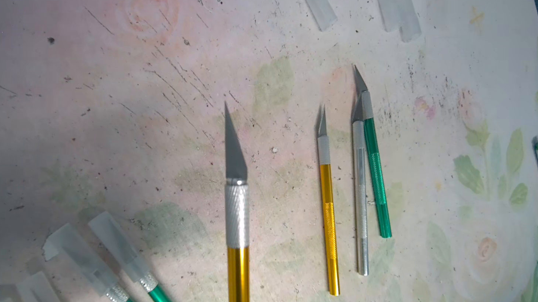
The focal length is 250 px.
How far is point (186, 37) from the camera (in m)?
0.155
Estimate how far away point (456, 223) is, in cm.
23.8
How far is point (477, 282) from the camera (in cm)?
24.7
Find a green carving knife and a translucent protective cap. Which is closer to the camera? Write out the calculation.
Green carving knife: at (370, 132), depth ≈ 19.7 cm
Translucent protective cap: at (106, 228), depth ≈ 13.4 cm
Comparison: 13.4 < 19.7
Answer: translucent protective cap
